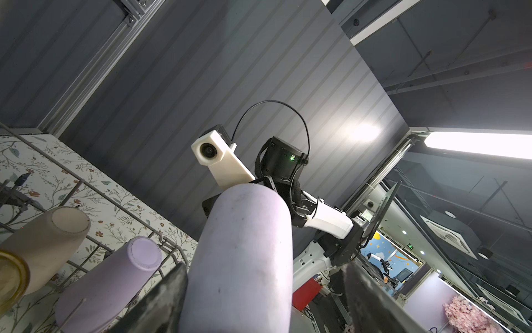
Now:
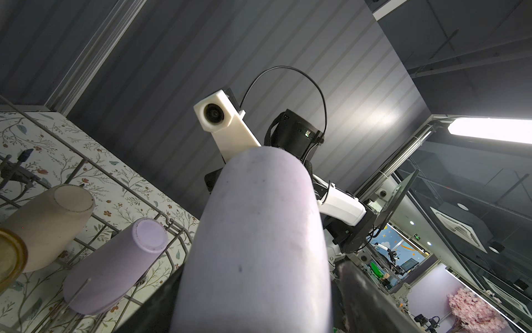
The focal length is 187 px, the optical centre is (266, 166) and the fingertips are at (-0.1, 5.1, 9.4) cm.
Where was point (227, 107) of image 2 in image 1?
[220, 145]
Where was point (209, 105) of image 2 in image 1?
[204, 144]
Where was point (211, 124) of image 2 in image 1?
[206, 159]
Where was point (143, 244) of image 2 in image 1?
[139, 262]
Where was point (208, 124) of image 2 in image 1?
[204, 159]
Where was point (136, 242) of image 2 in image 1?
[131, 261]
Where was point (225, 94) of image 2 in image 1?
[217, 133]
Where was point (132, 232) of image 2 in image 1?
[127, 251]
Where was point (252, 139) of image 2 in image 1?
[242, 169]
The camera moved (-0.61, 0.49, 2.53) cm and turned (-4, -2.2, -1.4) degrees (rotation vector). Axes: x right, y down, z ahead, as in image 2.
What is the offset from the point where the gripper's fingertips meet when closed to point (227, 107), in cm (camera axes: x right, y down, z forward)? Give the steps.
Match in image 1: (220, 145)
Lens distortion: small, but non-square pixels can throw off triangulation
Estimated depth ~ 19.2 cm
Right of the camera ~ -4.0 cm
Down from the camera ~ -5.7 cm
Offset = (right, down, depth) - fingertips = (-4.0, -5.7, 19.2) - (-0.1, 5.1, 9.4) = (-3.9, -10.8, 9.8) cm
Between the fingers? no
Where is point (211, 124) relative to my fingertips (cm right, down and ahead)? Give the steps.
Match in image 1: (206, 159)
Lens distortion: small, but non-square pixels can throw off triangulation
Estimated depth ~ 20.1 cm
Right of the camera ~ -5.9 cm
Down from the camera ~ -4.2 cm
Offset = (right, down, depth) - fingertips = (-5.9, -4.2, 20.1) - (-0.1, 5.1, 9.4) = (-5.8, -9.3, 10.7) cm
Between the fingers? no
